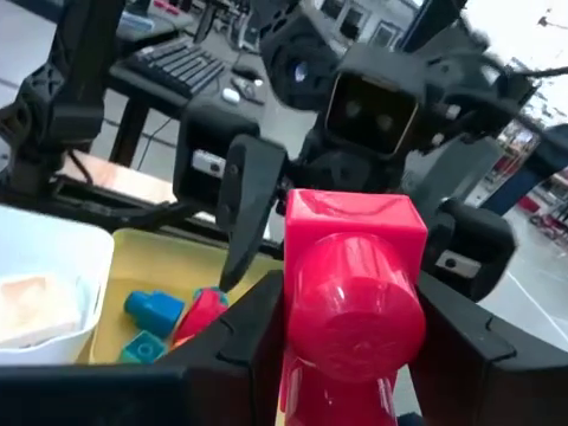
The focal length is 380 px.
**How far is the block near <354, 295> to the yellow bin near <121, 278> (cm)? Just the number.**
46.0

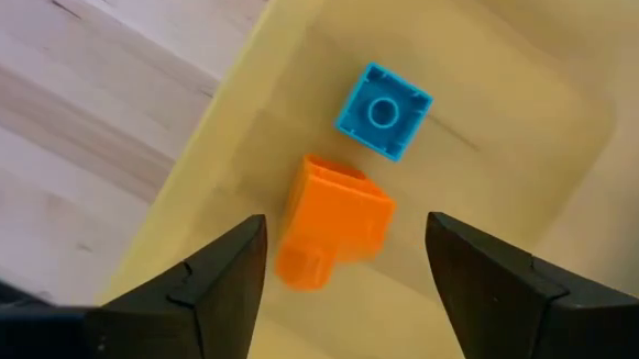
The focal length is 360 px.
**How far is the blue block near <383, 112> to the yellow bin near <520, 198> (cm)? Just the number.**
9.9

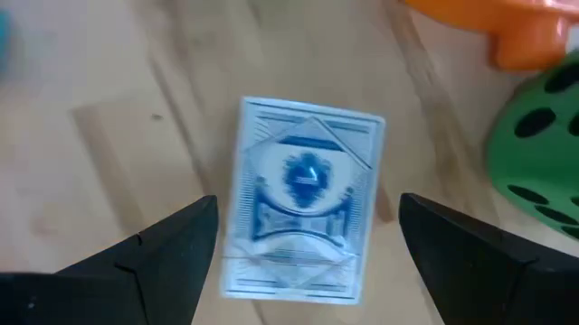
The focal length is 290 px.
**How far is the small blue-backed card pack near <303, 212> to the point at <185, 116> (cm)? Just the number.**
7.4

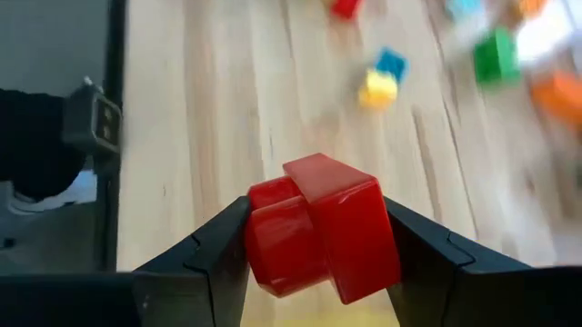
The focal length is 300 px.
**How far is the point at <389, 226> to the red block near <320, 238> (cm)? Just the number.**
1.8

